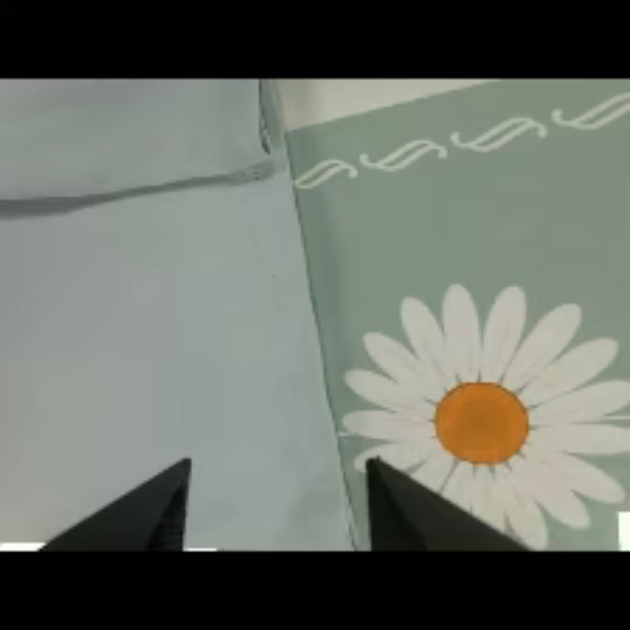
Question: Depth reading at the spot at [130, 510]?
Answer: 15.2cm

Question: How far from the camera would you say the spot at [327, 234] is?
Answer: 27.2cm

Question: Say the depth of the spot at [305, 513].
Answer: 31.8cm

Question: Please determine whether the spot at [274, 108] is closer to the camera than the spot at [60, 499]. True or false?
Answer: true

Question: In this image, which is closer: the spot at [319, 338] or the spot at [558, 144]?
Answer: the spot at [558, 144]

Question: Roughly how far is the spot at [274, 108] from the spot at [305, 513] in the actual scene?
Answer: 18.8cm

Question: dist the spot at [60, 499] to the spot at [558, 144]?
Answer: 31.7cm

